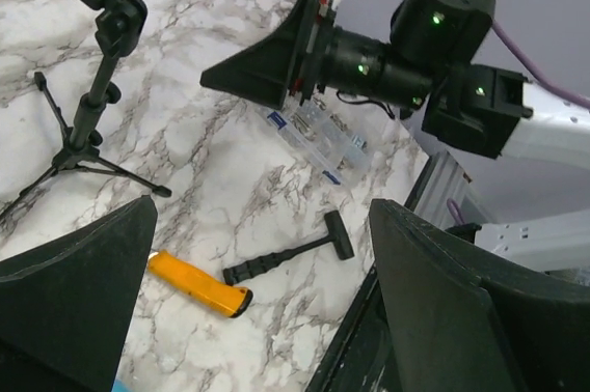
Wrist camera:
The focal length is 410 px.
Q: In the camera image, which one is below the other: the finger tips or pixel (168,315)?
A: pixel (168,315)
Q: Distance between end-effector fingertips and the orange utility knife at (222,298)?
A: 0.344m
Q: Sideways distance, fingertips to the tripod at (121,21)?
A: left: 0.085m
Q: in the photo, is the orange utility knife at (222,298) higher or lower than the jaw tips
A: lower
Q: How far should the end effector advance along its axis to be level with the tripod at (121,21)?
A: 0.125m
